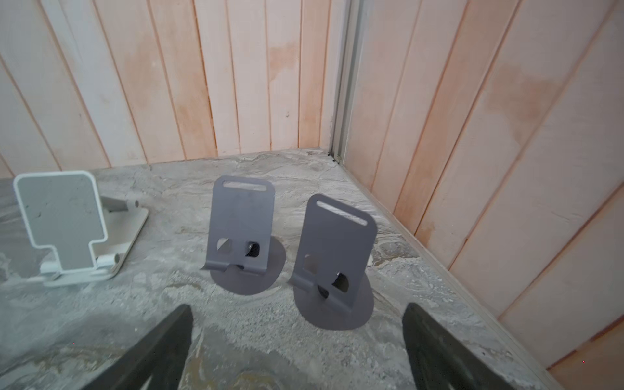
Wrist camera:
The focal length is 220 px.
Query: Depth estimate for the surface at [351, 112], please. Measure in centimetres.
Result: 48.8
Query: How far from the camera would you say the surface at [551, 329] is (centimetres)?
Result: 21.5
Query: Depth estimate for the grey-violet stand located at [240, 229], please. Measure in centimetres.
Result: 20.2
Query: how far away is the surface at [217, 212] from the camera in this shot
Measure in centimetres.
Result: 20.1
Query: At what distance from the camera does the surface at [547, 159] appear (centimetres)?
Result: 20.6
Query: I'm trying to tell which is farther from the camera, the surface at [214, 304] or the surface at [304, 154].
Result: surface at [304, 154]
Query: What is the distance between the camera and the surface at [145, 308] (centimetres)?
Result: 20.7
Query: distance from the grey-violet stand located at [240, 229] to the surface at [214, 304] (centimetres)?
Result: 7.5
